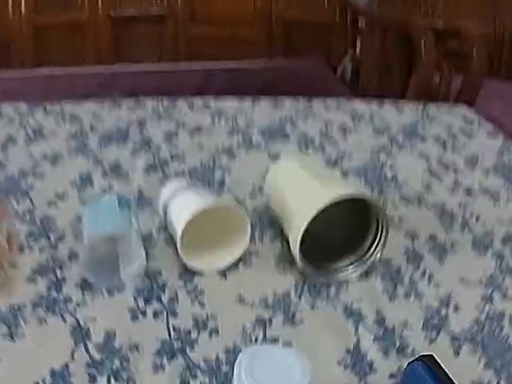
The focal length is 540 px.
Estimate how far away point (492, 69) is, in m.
1.494
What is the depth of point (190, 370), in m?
0.393
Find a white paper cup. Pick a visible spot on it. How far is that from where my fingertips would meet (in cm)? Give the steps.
Where the fingertips would meet: pixel (185, 352), depth ≈ 13.1 cm
White paper cup: pixel (212, 232), depth ≈ 48.7 cm
Ahead = object depth − fingertip depth = 48.7 − 13.1 = 35.6 cm
Right of the fingertips ≈ 2.4 cm
Down from the fingertips ≈ -1.8 cm
Distance = √(ahead² + right² + down²) = √(35.6² + 2.4² + (-1.8)²) = 35.7 cm
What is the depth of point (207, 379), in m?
0.385
